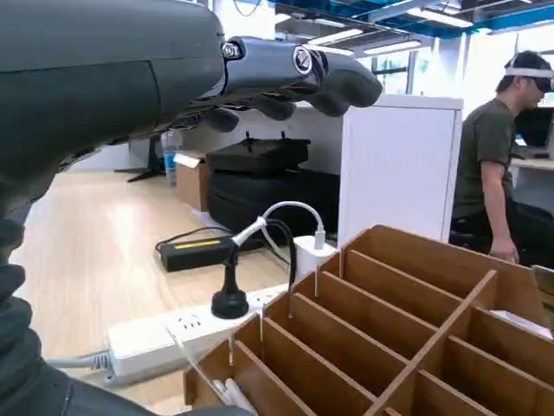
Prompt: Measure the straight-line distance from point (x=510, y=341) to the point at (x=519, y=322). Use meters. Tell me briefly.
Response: 0.016 m or so.

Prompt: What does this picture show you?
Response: It shows a dark robotic hand near a brown compartmented organizer and a white power strip, with a seated person in the background of an office-like room.

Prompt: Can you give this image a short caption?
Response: Robotic hand near a brown divided organizer

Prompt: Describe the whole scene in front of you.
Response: A dark robotic hand reaches in from the left above a brown divided organizer and a white power strip with plugs and cables attached. Behind them are a white panel, some black cases and a cardboard-coloured box on a light wood-look floor. On the right, a person in a dark T-shirt with a white band around the head sits in the bright, office-like room.

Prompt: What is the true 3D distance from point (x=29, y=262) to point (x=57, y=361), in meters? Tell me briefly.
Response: About 0.318 m, straight-line.

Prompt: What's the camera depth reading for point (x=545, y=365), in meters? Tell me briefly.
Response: It's 0.166 m away.

